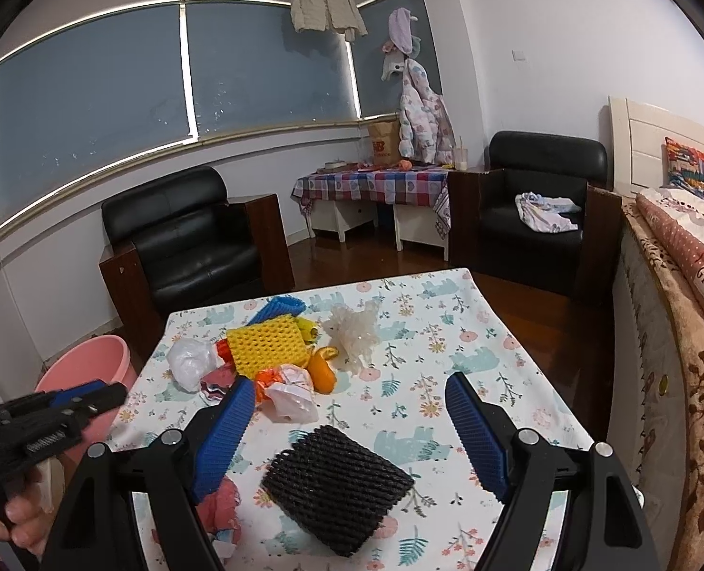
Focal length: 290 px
What's the z-distance of point (385, 216) from the camera?
=> The estimated depth of point (385, 216) from the camera is 2.45 m.
Compute the norm of the vector from point (487, 263) to point (503, 475).
=> In the real scene, point (487, 263) and point (503, 475) are separated by 1.54 m, point to point.
Find the depth of point (543, 274).
=> In camera coordinates, point (543, 274) has a depth of 1.18 m.
Please report the distance between the lens and point (399, 95).
=> Point (399, 95) has a depth from the camera of 2.12 m.
How much distance separates the camera from point (423, 265)?
=> Point (423, 265) has a depth from the camera of 1.71 m.
What's the camera depth reading for point (487, 263)?
=> The range from the camera to point (487, 263) is 1.43 m.
Between point (144, 510) and point (503, 475), which is at greater depth?
=> Comparing how far point (144, 510) and point (503, 475) are from the camera, the farther is point (144, 510).
